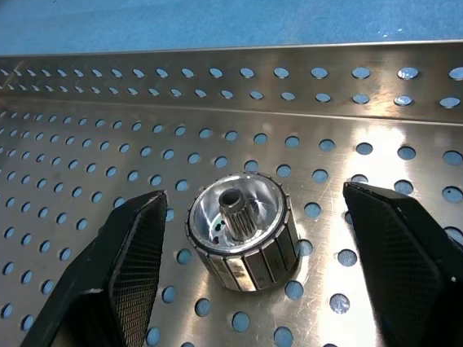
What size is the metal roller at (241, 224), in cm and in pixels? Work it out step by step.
Actual size ≈ 4.0 cm
Edge pixels: (219, 179), (271, 284)
Size in pixels = √((271 - 219)² + (284 - 179)²) = 117 px
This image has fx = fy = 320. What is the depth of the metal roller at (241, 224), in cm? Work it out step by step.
Distance = focal length × actual size / size in pixels = 320 × 4.0 / 117 = 10.9 cm
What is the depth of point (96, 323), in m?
0.061
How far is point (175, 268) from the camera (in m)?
0.132
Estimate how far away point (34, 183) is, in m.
0.192
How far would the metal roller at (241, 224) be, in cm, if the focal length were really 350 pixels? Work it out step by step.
Distance = focal length × actual size / size in pixels = 350 × 4.0 / 117 = 12.0 cm
